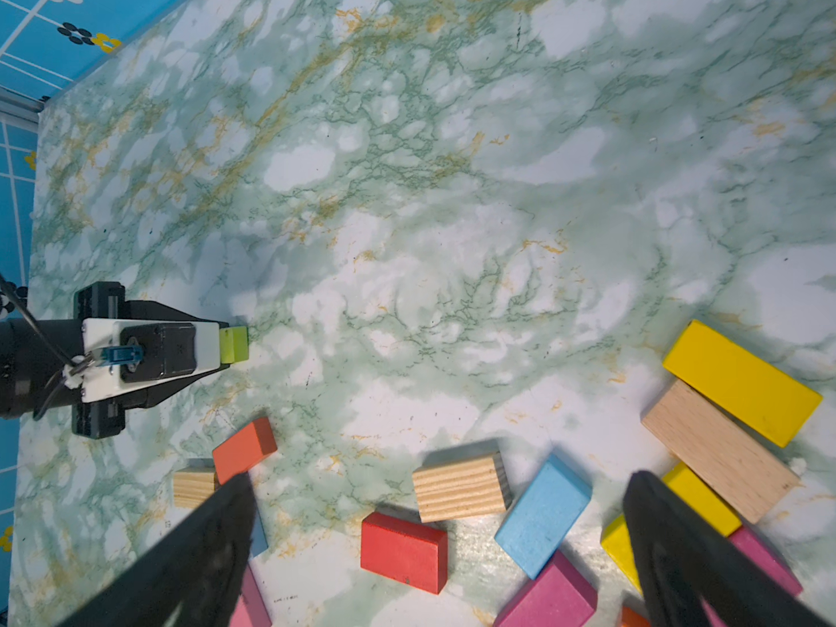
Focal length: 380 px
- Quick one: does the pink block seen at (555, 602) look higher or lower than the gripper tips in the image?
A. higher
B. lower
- B
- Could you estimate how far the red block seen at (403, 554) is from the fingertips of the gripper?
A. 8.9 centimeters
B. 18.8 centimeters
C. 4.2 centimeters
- B
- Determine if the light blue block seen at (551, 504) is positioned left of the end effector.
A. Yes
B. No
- B
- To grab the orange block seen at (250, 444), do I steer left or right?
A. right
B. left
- B
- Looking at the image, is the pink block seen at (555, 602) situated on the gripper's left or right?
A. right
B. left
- A
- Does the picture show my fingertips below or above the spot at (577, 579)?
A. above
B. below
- A
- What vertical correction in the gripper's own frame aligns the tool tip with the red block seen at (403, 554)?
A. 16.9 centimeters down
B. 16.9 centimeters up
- A
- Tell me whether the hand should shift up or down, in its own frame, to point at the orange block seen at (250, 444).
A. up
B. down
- B
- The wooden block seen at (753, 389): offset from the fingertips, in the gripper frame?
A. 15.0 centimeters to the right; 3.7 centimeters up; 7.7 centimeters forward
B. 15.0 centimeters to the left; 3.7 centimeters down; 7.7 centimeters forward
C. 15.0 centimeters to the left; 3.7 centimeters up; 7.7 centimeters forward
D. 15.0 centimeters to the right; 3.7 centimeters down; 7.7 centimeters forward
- D
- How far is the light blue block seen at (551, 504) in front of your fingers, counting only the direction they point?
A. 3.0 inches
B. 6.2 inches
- A
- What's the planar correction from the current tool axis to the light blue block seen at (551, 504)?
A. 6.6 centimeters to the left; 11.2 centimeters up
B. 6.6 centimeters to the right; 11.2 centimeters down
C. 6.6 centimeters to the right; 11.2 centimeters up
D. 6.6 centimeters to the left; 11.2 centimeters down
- B
